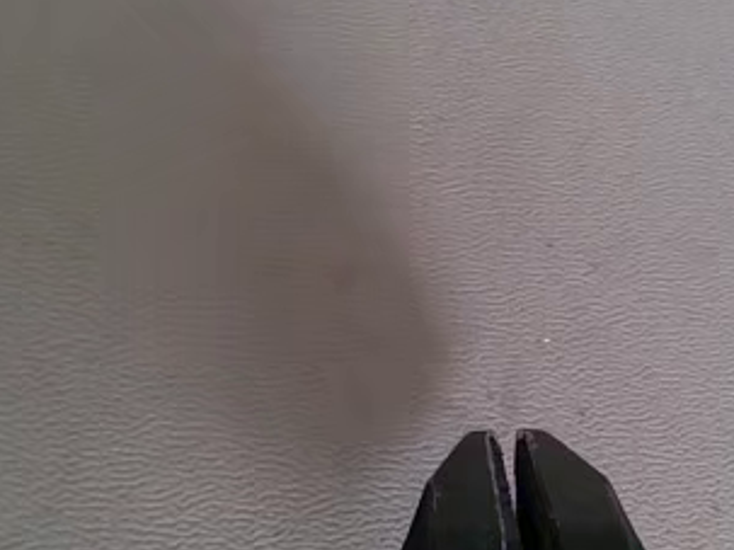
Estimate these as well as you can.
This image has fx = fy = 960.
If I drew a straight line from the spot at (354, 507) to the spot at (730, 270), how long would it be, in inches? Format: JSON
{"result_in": 2.5}
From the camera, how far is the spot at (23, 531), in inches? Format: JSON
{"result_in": 3.8}
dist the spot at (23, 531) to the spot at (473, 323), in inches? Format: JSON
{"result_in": 2.2}
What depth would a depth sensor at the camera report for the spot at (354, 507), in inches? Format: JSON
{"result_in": 4.1}
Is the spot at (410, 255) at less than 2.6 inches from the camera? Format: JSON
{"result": false}
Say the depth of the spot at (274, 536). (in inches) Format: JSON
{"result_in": 4.0}
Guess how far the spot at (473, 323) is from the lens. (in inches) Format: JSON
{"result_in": 4.6}
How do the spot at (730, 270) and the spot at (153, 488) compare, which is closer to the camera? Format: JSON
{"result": "spot at (153, 488)"}
